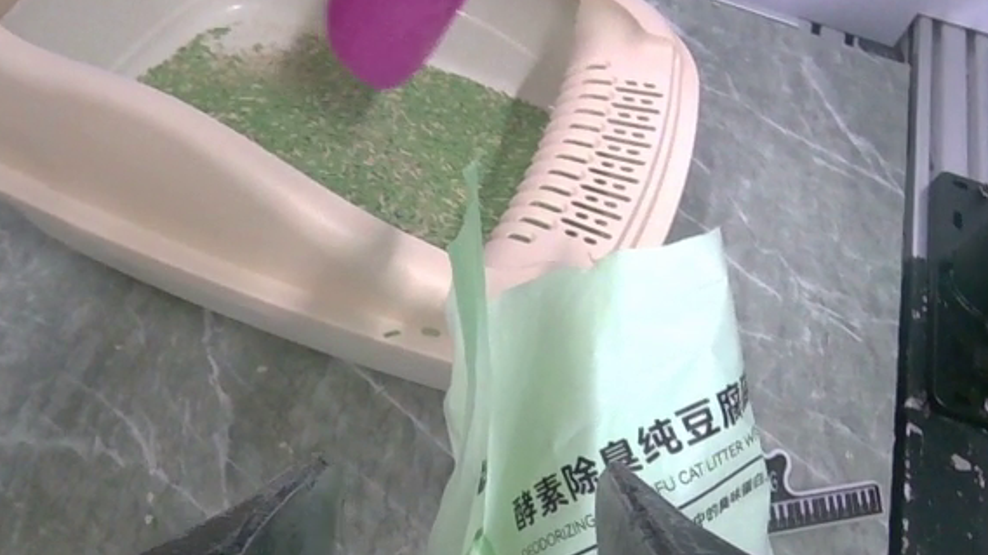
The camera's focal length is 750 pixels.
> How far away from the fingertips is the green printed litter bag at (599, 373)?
9.3 cm.
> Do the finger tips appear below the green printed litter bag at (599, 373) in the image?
Yes.
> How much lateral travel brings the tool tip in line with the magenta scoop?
Left 4.5 cm.
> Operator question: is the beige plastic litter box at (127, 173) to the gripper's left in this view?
Yes.
